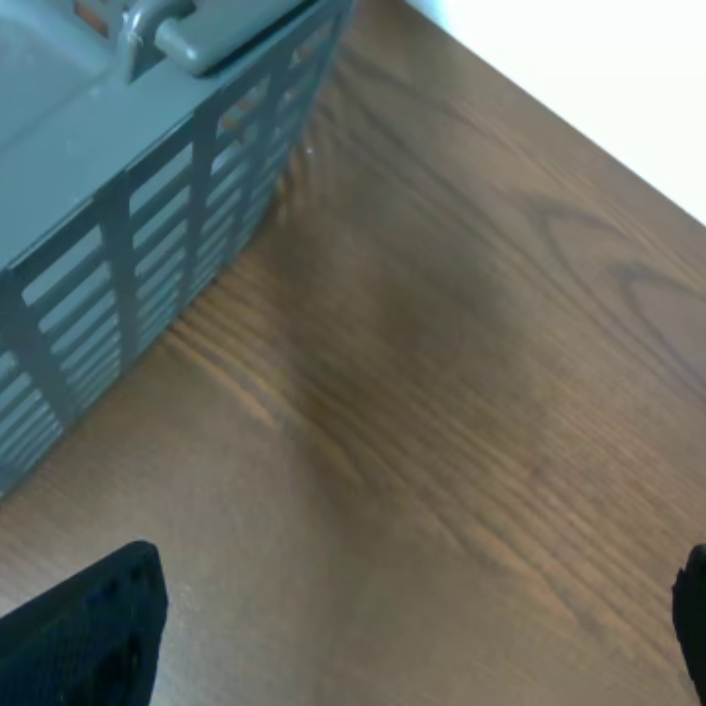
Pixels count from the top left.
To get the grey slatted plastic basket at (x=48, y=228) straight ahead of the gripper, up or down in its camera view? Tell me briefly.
Up, in its own frame.
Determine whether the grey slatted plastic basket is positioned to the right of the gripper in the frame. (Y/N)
N.
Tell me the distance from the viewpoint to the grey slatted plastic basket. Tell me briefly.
Maybe 11.2 cm.
